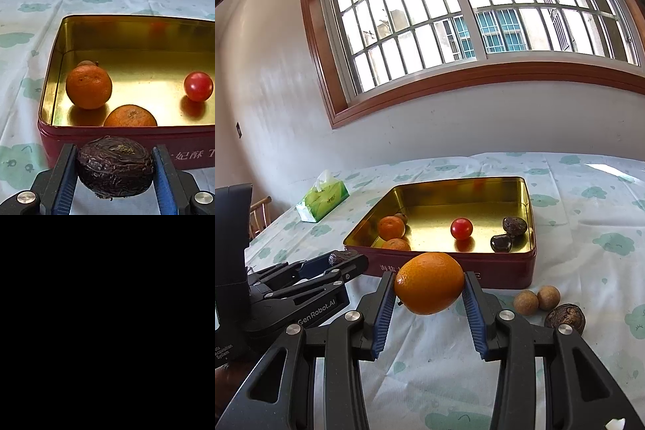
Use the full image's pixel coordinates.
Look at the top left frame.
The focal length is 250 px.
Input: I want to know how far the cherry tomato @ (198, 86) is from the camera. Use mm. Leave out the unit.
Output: 230
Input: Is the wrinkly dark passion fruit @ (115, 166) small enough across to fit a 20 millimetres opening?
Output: no
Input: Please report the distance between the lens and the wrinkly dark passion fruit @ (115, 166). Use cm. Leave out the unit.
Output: 10.1
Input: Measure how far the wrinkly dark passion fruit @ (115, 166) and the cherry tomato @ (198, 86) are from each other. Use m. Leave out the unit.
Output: 0.155
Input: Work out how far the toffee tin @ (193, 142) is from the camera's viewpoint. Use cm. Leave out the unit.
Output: 15.7
